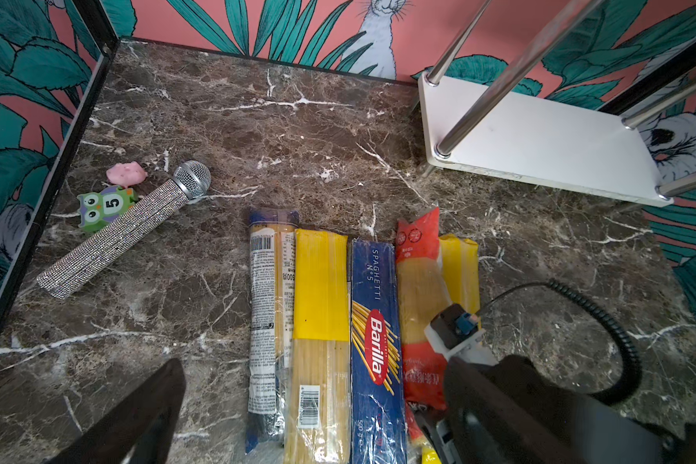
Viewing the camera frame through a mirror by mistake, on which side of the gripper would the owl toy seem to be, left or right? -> Right.
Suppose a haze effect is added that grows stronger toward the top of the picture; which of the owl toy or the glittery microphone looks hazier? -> The owl toy.
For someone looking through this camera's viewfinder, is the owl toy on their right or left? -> Left.
